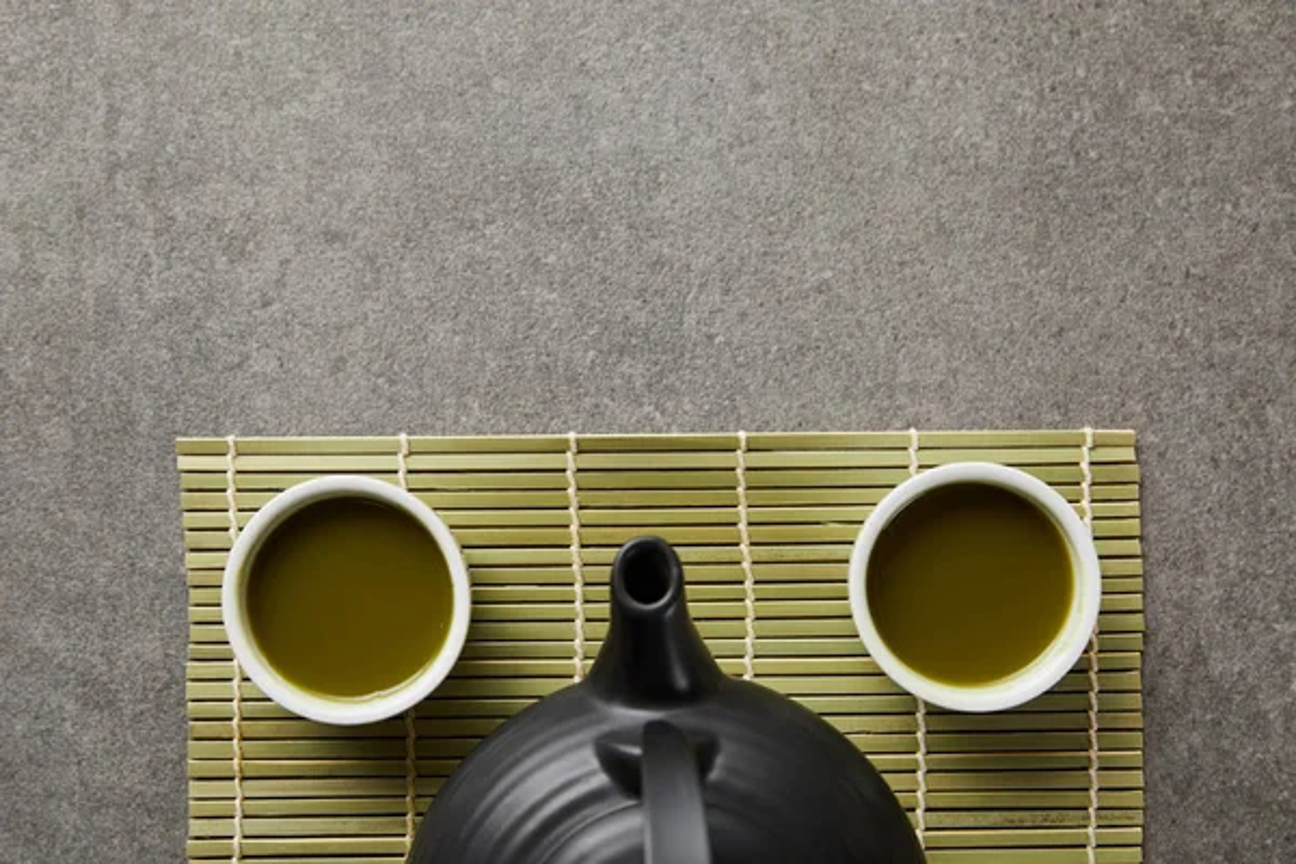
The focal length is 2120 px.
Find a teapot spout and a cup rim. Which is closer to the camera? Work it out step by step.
Teapot spout: at (651, 631), depth ≈ 47.2 cm
Cup rim: at (301, 694), depth ≈ 57.2 cm
Compare the depths: 47.2 < 57.2
Closer to the camera: teapot spout
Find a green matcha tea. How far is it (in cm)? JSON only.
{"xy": [348, 599], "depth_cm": 57.6}
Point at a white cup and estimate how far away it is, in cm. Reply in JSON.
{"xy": [1059, 644], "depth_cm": 57.7}
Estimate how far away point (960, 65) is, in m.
0.613
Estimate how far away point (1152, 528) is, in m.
0.607
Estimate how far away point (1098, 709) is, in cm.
59.5
